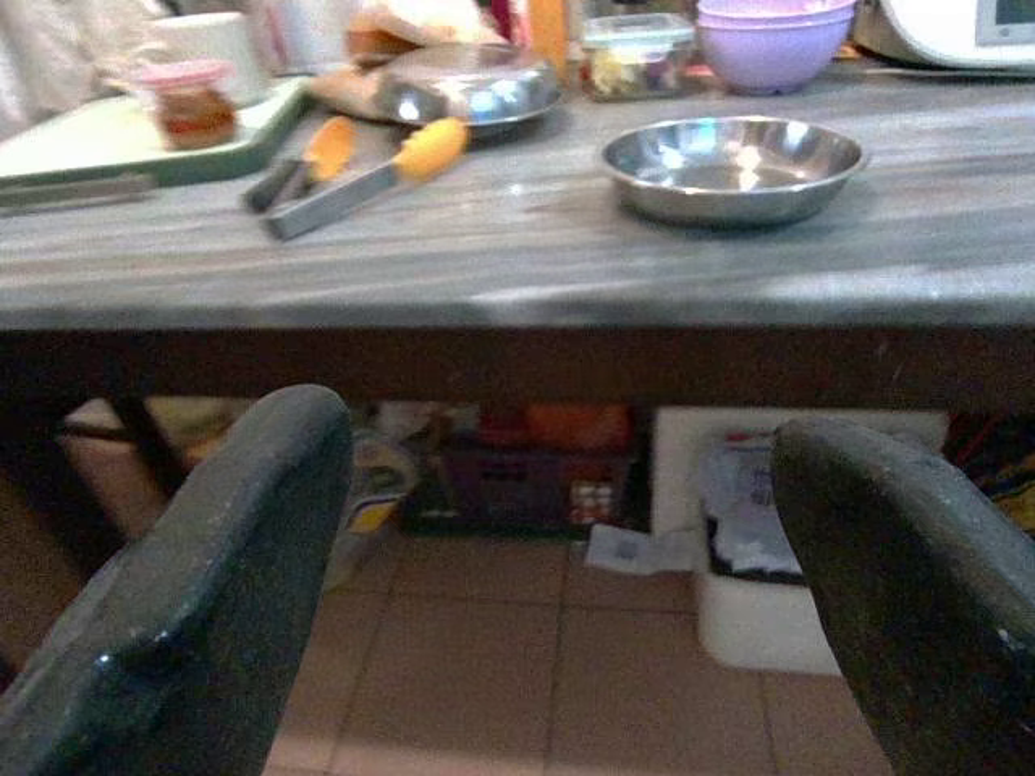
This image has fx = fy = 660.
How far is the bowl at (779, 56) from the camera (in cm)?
57.8
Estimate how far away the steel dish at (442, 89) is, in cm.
56.3
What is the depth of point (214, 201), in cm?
48.7
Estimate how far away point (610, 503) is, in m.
1.065
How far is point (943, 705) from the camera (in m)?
0.064
